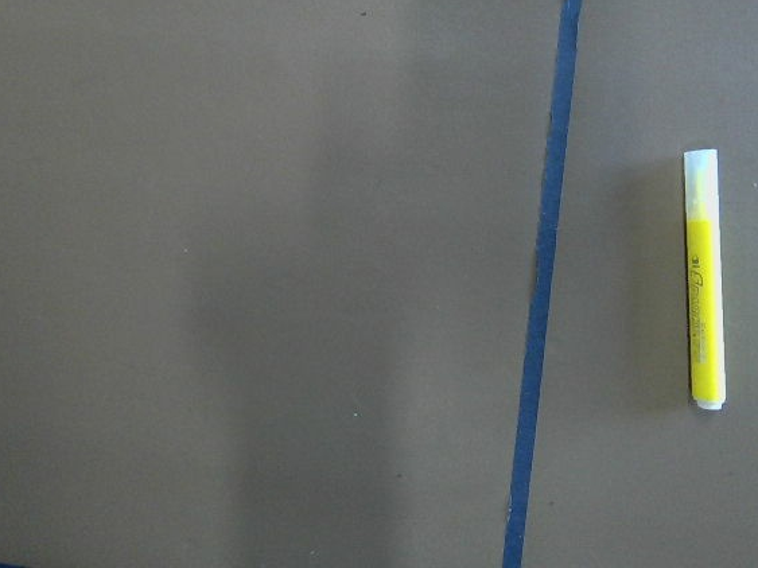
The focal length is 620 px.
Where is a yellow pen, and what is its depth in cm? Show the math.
Pixel: (704, 277)
Edges: (699, 149), (708, 409)
Span in the image = √((708 − 699)² + (409 − 149)²) = 260 px
Real span ≈ 13.3 cm
Depth = focal length × real span ÷ span in the image = 620 × 13.3 ÷ 260 = 31.7 cm
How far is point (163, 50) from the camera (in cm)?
34.6
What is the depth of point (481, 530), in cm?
33.9
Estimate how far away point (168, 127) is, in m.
0.347
